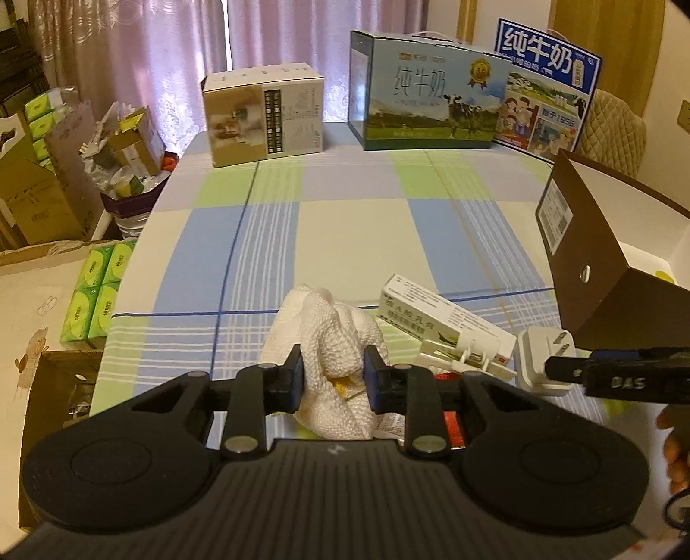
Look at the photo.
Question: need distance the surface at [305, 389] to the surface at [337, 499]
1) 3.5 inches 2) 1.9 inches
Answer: 1

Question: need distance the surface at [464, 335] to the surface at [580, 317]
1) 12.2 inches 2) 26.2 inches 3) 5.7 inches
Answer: 3

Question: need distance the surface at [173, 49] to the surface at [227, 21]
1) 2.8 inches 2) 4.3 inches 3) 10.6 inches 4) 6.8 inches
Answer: 3

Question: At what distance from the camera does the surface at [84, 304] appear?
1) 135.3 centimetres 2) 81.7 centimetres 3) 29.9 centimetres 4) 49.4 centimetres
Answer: 4

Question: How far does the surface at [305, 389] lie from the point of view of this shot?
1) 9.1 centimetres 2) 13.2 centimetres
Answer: 2

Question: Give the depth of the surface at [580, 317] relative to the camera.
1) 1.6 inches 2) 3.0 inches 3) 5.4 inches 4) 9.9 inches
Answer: 4

